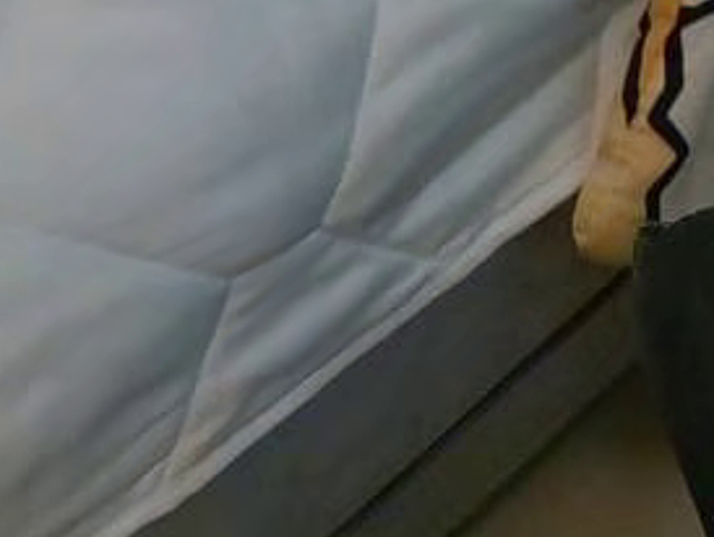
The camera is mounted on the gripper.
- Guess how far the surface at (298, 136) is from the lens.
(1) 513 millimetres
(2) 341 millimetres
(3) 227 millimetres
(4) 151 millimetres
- 2
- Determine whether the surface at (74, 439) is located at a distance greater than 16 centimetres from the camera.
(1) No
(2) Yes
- 2
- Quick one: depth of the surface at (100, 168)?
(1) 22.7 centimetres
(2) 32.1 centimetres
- 2
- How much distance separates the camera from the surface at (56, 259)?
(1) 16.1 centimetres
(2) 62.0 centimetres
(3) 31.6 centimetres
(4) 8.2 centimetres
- 3
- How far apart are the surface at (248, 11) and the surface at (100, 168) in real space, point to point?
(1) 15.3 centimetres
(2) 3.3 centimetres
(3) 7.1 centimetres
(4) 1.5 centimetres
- 3
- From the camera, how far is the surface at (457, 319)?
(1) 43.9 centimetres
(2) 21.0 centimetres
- 1
